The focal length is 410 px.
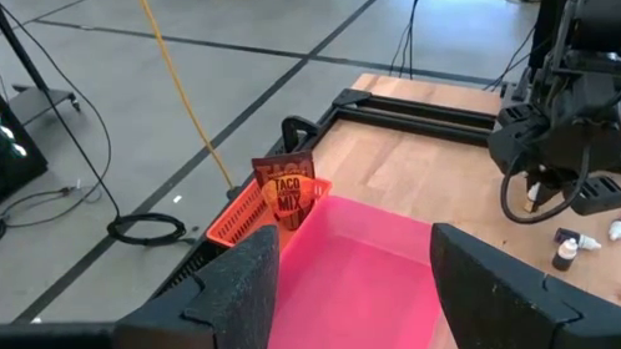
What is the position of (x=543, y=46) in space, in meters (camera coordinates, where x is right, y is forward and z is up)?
(0.514, 0.875, 0.283)

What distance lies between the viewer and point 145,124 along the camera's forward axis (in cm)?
248.1

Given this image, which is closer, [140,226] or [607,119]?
[607,119]

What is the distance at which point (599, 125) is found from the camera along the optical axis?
0.339m

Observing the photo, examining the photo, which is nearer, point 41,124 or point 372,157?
point 372,157

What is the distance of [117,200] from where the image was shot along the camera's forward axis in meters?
1.974

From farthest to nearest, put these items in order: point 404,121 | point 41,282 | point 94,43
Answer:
point 94,43, point 41,282, point 404,121

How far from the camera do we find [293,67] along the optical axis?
109.89 inches

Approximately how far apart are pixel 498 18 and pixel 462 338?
344.1 centimetres

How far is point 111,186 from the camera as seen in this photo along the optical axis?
6.751ft

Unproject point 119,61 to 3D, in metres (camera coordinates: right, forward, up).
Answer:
(-1.545, 3.244, 0.911)

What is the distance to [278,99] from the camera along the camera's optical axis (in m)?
2.506

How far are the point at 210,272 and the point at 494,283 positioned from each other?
0.053 m

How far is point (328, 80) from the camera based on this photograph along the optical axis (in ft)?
8.497

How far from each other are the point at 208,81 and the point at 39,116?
1.049 m

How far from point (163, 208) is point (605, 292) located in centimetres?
175.6

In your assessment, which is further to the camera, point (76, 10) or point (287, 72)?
point (76, 10)

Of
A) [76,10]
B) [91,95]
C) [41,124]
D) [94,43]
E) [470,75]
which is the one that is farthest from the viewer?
[76,10]

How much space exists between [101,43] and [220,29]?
108.0cm

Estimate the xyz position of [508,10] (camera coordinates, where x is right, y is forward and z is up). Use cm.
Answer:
(154.0, 308.5, 127.8)

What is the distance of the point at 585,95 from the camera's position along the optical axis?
341 mm

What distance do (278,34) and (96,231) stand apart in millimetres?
2125

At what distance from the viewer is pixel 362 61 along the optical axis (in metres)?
2.725
